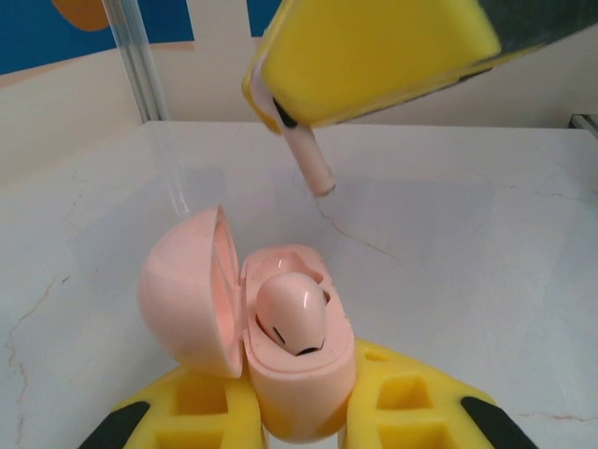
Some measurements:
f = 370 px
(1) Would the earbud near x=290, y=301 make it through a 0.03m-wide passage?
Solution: Yes
